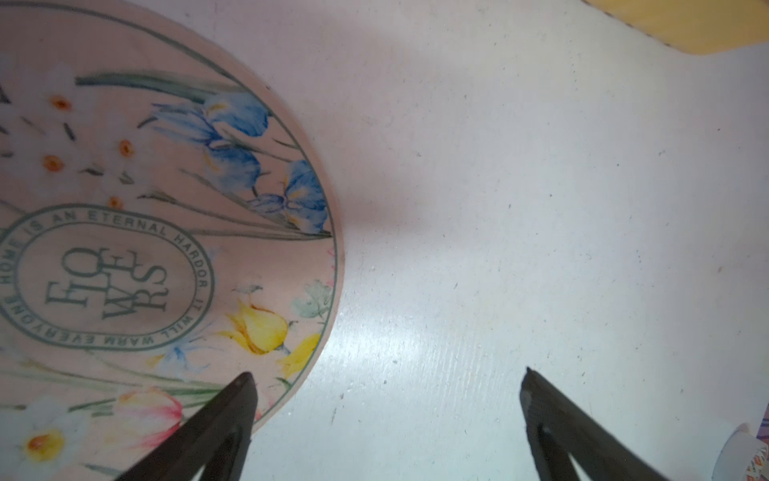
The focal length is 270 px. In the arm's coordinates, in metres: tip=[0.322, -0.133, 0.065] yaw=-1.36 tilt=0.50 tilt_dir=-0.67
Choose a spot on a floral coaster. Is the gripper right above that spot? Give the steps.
Floral coaster: pixel (172, 241)
Going straight down, the gripper lands at: (347, 325)
Error right in the picture: about -0.070 m
Error up in the picture: about 0.047 m
Picture right, in the arm's axes = (cos(yaw), sin(yaw)) = (cos(-1.36), sin(-1.36)) = (0.209, -0.978)
Picture up, in the arm's axes = (-sin(yaw), cos(yaw)) = (0.978, 0.209)
Move = error right * picture right + error up * picture up = -0.070 * (0.209, -0.978) + 0.047 * (0.978, 0.209) = (0.031, 0.078) m
New position = tip + move = (0.322, -0.133) + (0.031, 0.078) = (0.353, -0.055) m
Distance to move = sqrt(0.031^2 + 0.078^2) = 0.084 m
Lined up (within 0.02 m)? 0.084 >= 0.02, so no
